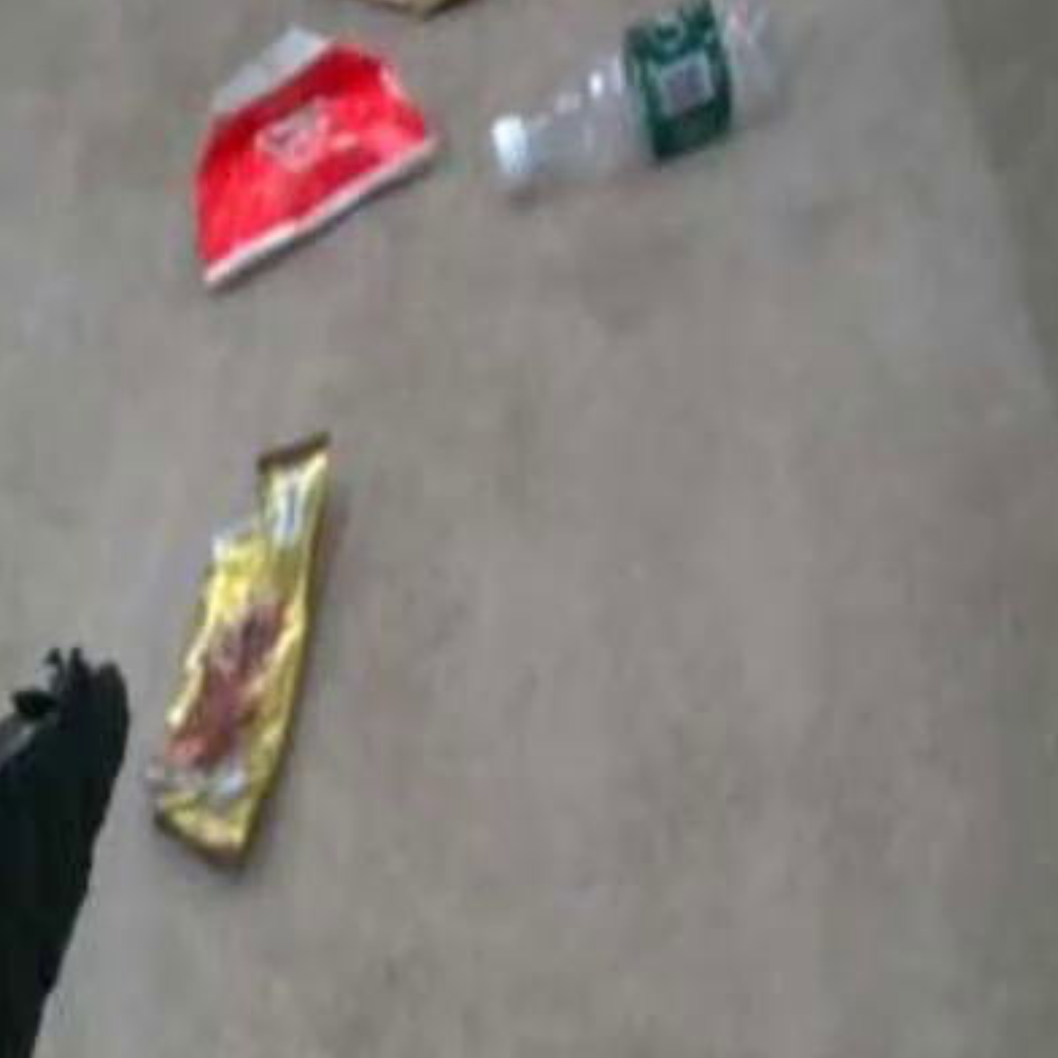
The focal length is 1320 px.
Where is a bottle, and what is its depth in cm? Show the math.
Pixel: (692, 74)
Edges: (498, 162), (769, 40)
Apparent size = sqrt((769 - 498)^2 + (162 - 40)^2) = 297 px
Physical size: about 17.5 cm
Depth = focal length * physical size / apparent size = 1320 * 17.5 / 297 = 77.8 cm
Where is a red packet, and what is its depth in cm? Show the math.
Pixel: (314, 122)
Edges: (197, 194), (394, 78)
Apparent size = sqrt((394 - 197)^2 + (194 - 78)^2) = 229 px
Physical size: about 14.3 cm
Depth = focal length * physical size / apparent size = 1320 * 14.3 / 229 = 82.4 cm
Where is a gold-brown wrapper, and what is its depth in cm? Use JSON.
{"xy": [217, 770], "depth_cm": 64.0}
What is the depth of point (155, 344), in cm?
84.9
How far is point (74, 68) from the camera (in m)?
1.063
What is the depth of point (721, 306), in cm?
74.1
